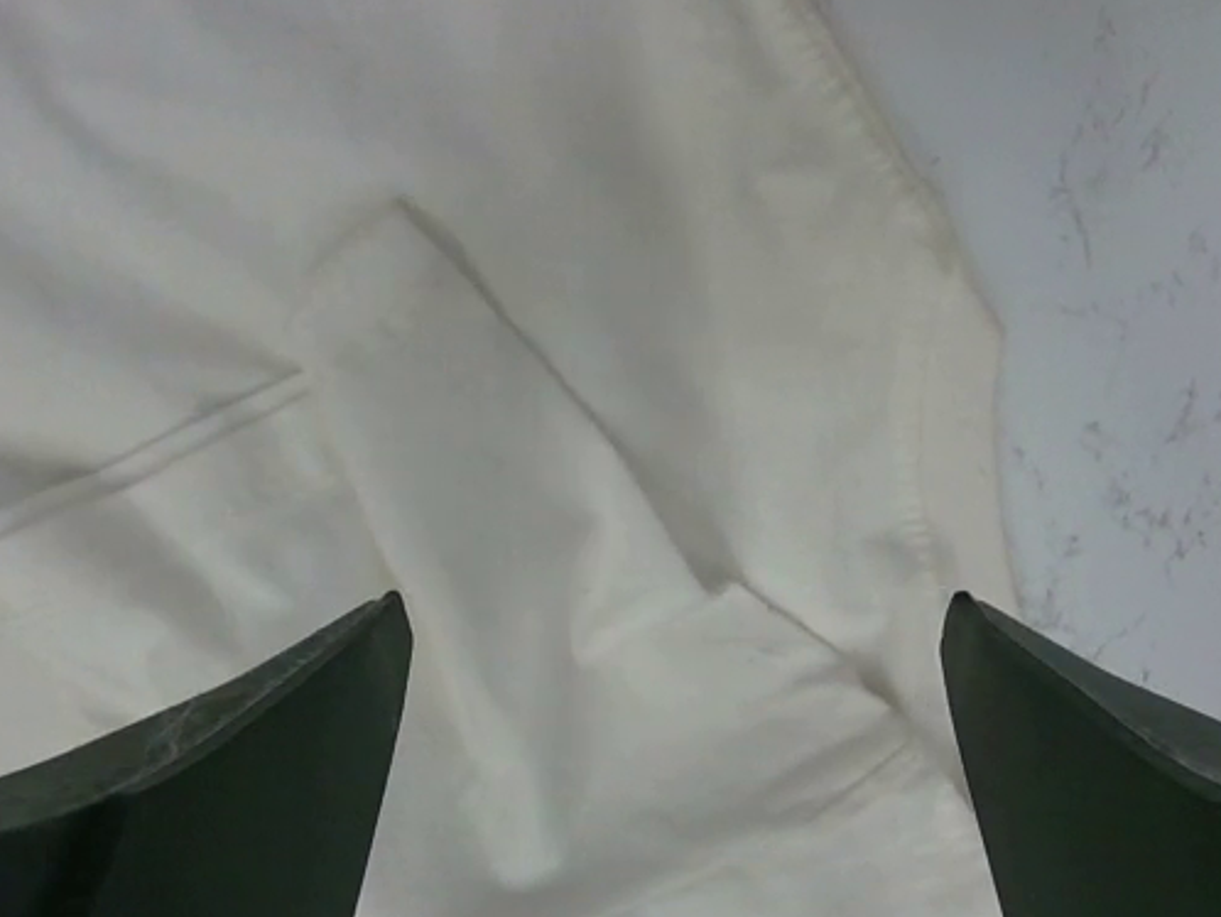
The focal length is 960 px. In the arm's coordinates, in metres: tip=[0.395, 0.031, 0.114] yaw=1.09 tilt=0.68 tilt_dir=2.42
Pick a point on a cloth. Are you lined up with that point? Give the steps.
Cloth: at (474, 258)
Where the gripper would land if lowered vertically: (601, 496)
Gap right in the picture ~ -0.029 m
Gap up in the picture ~ 0.059 m
Picture right, in the arm's axes = (cos(yaw), sin(yaw)) = (cos(1.09), sin(1.09)) = (0.462, 0.887)
Picture up, in the arm's axes = (-sin(yaw), cos(yaw)) = (-0.887, 0.462)
Move = gap right * picture right + gap up * picture up = -0.029 * (0.462, 0.887) + 0.059 * (-0.887, 0.462) = (-0.066, 0.002) m
New position = tip + move = (0.395, 0.031) + (-0.066, 0.002) = (0.329, 0.033) m
Distance to move = sqrt((-0.066)**2 + 0.002**2) = 0.066 m
Lined up (within 0.02 m)? 0.066 >= 0.02, so no
